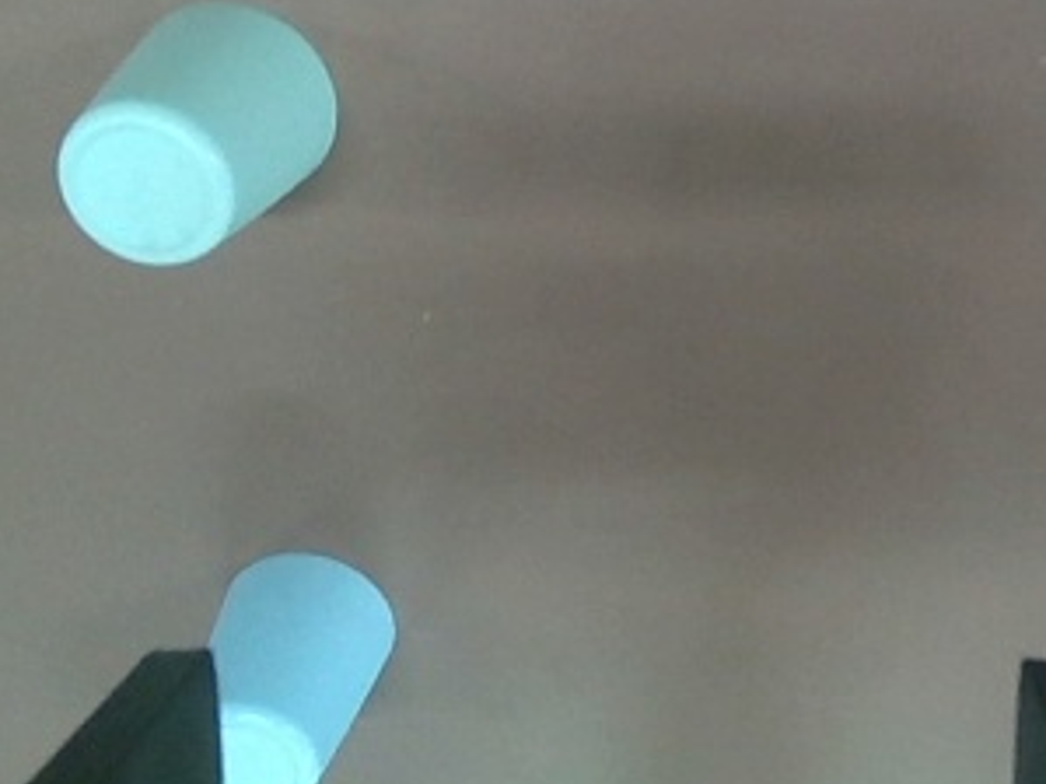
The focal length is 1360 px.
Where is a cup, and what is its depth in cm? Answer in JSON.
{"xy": [306, 628], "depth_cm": 55.3}
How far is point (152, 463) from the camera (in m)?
0.56
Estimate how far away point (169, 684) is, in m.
0.14
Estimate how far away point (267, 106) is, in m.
0.45
